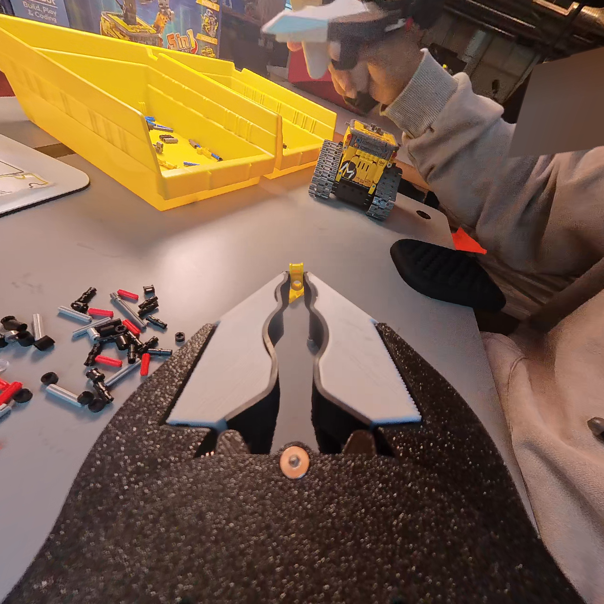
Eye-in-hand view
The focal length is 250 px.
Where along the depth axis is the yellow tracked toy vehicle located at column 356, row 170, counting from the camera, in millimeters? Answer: around 439 millimetres
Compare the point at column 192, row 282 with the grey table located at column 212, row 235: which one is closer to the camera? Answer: the point at column 192, row 282
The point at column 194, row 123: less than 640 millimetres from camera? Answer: yes
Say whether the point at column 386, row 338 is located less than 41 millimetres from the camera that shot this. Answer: no
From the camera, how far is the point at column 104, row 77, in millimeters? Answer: around 396 millimetres
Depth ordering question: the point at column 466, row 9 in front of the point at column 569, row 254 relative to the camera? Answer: no
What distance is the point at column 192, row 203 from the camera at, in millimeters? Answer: around 338 millimetres
